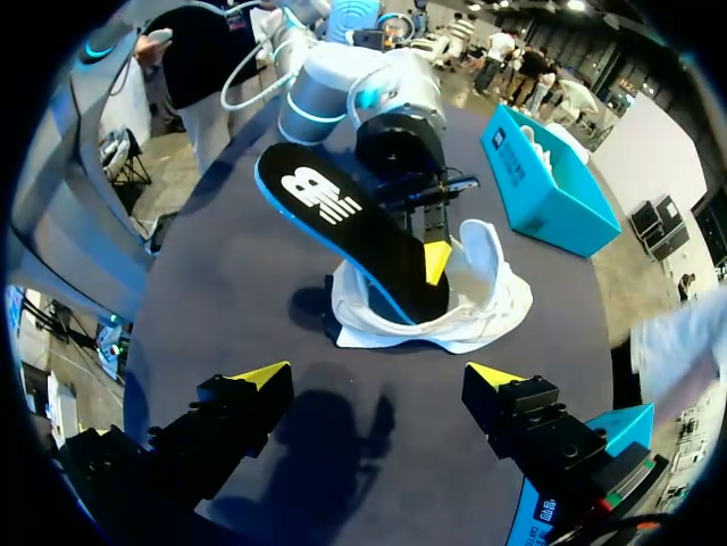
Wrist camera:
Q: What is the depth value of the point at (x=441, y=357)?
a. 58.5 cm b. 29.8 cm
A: b
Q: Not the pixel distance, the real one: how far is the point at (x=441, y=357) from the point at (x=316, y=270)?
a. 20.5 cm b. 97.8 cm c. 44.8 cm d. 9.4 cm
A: a
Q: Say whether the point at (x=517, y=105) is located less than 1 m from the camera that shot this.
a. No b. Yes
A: a
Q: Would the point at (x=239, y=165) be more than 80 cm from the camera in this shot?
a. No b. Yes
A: a
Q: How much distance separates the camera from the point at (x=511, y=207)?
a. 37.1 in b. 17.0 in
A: b
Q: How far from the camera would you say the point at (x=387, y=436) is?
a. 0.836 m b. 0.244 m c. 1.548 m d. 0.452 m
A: b
